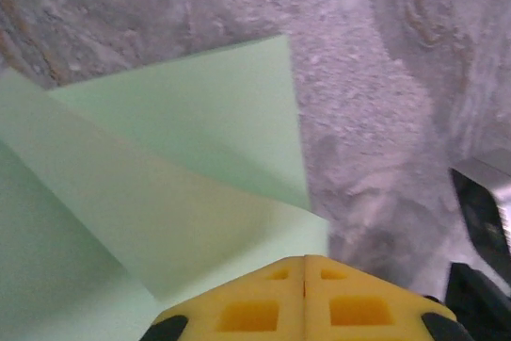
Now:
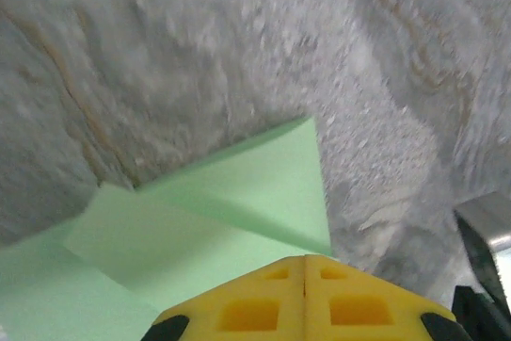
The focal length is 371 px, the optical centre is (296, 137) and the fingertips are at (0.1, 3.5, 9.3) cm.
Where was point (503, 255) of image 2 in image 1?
[510, 207]
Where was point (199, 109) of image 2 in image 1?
[154, 15]
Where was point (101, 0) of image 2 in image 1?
out of view
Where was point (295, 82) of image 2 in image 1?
[274, 5]
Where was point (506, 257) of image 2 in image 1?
out of view
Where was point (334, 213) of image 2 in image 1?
[319, 171]
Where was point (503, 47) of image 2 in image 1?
[503, 13]
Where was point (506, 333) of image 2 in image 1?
[509, 310]
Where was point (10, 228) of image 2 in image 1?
out of view
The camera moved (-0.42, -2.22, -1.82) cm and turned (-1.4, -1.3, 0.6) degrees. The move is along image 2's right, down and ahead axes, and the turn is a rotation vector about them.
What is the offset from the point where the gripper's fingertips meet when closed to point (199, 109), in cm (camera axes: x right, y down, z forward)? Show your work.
In image 1: (154, 15)
Lens distortion: small
With the camera's turn undone = (154, 15) rotated by (1.4, 1.3, -0.6) degrees = (161, 7)
Parallax in y = 7 - 109 = -102 px
Pixels from centre = 7 - 137 = -130 px
Depth = (focal length × move down - pixels from centre × move ahead) / parallax = (371 × (-2.22) - (-130) × (-1.82)) / (-102) = (-823.62 - 236.6) / (-102) = -1060.22 / (-102) = 10.4 cm
Right of the camera = (x - centre x) × depth / focal length = (199 - 296) × 10.4 / 371 = -2.7 cm
Down from the camera = (y - centre y) × depth / focal length = (109 - 137) × 10.4 / 371 = -0.8 cm
Offset = (right, down, depth) - fingertips = (-2.7, -0.8, 10.4) - (0.1, 3.5, 9.3) = (-2.8, -4.3, 1.1) cm
If I closed now, would that point be between the fingertips? no
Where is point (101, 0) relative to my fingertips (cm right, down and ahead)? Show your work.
In image 1: out of view, so can't triangulate
Depth by eye ≈ 8.2 cm
Right of the camera = (x - centre x) × depth / focal length = (101 - 296) × 8.2 / 371 = -4.3 cm
Down from the camera = (y - centre y) × depth / focal length = (0 - 137) × 8.2 / 371 = -3.0 cm
Offset = (right, down, depth) - fingertips = (-4.3, -3.0, 8.2) - (0.1, 3.5, 9.3) = (-4.4, -6.5, -1.1) cm
If I closed now, would that point be between the fingertips? no
